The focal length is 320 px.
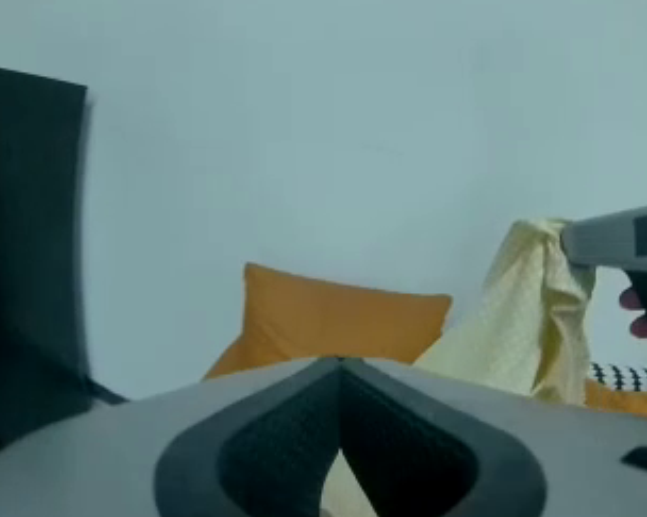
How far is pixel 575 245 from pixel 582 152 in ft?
1.802

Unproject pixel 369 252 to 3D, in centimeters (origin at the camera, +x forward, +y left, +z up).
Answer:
(64.4, -9.2, 1.2)

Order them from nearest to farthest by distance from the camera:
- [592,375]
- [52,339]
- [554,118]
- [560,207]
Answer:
[554,118] → [560,207] → [592,375] → [52,339]

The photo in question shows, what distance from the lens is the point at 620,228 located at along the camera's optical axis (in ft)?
0.412

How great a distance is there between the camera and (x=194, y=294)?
0.754 meters

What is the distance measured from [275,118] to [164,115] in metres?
0.263

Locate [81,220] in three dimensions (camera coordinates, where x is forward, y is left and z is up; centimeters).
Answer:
(75.6, 65.8, 8.6)

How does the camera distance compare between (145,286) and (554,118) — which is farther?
(145,286)

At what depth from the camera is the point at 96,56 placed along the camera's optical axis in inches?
23.55

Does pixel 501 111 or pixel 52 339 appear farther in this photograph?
pixel 52 339

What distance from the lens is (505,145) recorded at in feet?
1.749

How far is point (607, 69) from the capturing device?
1.447ft

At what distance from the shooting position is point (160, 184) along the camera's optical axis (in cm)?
67.8

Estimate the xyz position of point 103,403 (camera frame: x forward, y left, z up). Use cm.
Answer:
(98.6, 76.7, -53.0)

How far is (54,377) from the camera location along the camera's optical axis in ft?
2.505

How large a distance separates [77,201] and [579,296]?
100.3 cm

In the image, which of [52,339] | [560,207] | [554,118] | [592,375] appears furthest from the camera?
[52,339]

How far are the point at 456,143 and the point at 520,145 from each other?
0.129m

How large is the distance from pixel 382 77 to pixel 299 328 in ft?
1.570

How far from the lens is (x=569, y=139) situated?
0.505m

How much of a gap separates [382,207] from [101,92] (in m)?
0.726

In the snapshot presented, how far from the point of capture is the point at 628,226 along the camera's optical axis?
0.120 m
